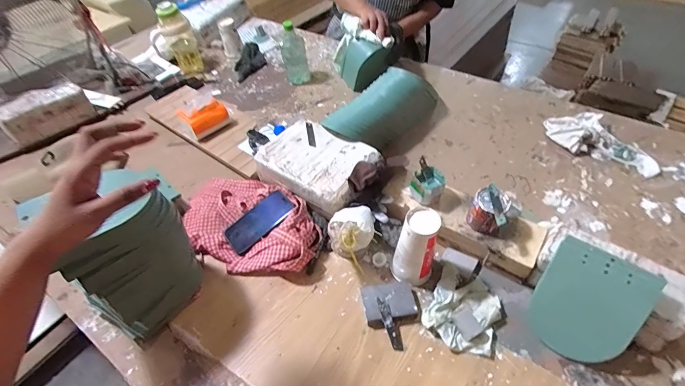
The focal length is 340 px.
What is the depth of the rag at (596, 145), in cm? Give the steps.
Opposite edges: (542, 124), (657, 161)
True size ≈ 31.8 cm
Size in the image = √((657 − 542)² + (161 − 124)²) = 121 px
Distance = focal length × true size ÷ size in the image = 340 × 31.8 ÷ 121 = 89.4 cm
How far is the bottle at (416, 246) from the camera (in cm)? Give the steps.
Opposite edges: (424, 206), (406, 283)
True size ≈ 15.2 cm
Size in the image = √((424 − 406)² + (283 − 206)²) = 79 px
Distance = focal length × true size ÷ size in the image = 340 × 15.2 ÷ 79 = 65.4 cm
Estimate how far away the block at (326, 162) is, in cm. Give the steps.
Opposite edges: (272, 139), (364, 189)
True size ≈ 25.5 cm
Size in the image = √((364 − 272)² + (189 − 139)²) = 105 px
Distance = focal length × true size ÷ size in the image = 340 × 25.5 ÷ 105 = 82.6 cm
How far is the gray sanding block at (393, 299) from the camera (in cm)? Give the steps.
Opposite edges: (364, 308), (414, 297)
True size ≈ 9.9 cm
Size in the image = √((414 − 364)² + (308 − 297)²) = 51 px
Distance = focal length × true size ÷ size in the image = 340 × 9.9 ÷ 51 = 66.0 cm
